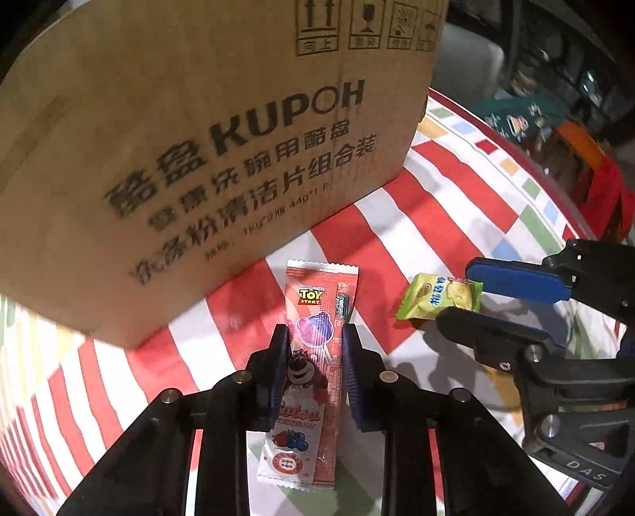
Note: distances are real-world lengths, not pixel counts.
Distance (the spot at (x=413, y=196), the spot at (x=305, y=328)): 12.9 cm
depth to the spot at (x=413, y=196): 17.1 cm
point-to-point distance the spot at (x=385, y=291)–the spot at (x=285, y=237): 6.7 cm
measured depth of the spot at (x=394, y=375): 7.7 cm
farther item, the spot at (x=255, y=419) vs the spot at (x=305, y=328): the spot at (x=305, y=328)
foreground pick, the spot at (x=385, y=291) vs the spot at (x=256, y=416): the spot at (x=256, y=416)
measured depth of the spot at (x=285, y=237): 14.3 cm
